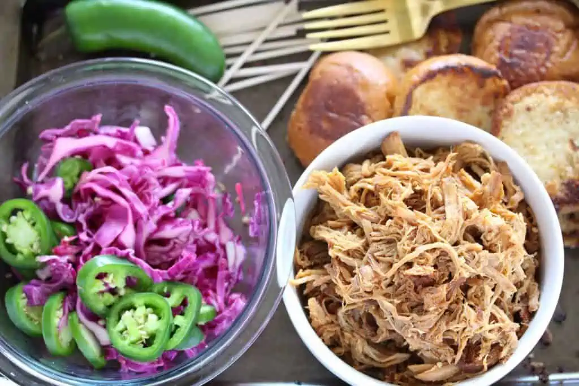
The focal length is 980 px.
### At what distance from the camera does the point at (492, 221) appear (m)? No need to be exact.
~0.45 m

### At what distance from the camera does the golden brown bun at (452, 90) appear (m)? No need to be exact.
~0.53 m

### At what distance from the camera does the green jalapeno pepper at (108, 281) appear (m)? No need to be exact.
~0.48 m

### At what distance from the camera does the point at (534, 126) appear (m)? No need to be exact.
~0.53 m

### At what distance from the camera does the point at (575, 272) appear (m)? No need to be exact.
~0.55 m

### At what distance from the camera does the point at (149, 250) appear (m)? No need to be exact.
~0.51 m

